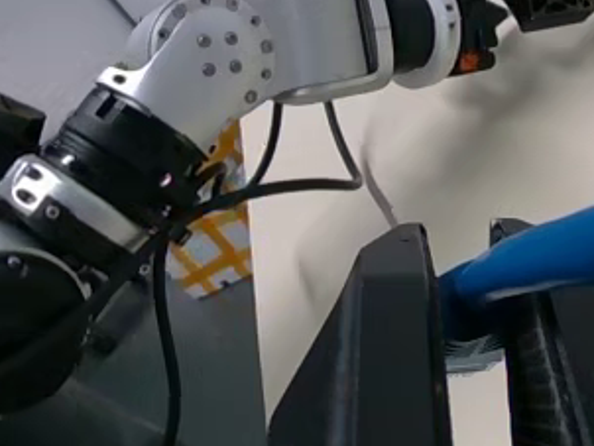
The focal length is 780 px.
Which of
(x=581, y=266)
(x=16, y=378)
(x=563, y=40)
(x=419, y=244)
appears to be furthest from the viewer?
(x=563, y=40)

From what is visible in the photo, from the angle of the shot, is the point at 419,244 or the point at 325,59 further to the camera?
the point at 325,59

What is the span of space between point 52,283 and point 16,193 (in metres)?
0.041

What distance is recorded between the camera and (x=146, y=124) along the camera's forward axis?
0.323m

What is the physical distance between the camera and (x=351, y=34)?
1.188 ft

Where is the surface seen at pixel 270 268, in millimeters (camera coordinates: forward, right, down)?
(444, -14, 26)

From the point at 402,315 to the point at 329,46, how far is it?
0.978 feet

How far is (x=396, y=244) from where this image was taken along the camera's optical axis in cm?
8.6

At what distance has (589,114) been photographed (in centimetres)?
35.4

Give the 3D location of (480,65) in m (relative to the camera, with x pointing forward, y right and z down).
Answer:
(0.408, 0.099, -0.085)

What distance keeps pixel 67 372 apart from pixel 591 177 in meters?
0.231

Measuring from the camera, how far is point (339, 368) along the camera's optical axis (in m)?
0.069

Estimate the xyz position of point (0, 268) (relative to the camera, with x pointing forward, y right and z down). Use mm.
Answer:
(299, -108, 16)

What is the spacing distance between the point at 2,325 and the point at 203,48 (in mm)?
133

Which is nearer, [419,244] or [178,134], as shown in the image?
[419,244]

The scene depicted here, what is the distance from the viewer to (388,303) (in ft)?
0.243

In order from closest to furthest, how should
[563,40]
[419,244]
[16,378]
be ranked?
[419,244], [16,378], [563,40]

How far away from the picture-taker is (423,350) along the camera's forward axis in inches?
2.72

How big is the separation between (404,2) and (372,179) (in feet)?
0.366

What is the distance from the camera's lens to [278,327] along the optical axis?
387 mm

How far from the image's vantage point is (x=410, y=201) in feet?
1.314
